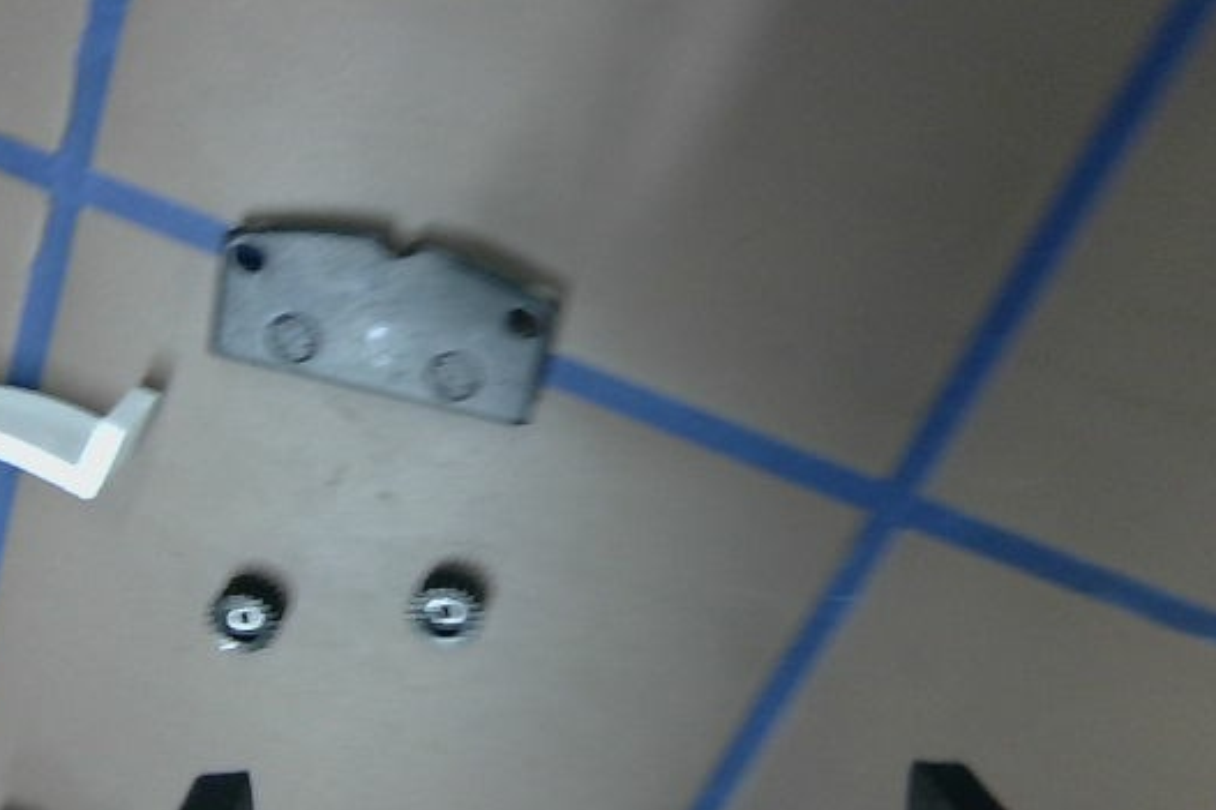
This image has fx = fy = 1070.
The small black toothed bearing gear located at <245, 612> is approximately 1 in in width.
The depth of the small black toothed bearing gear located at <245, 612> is 14 in.
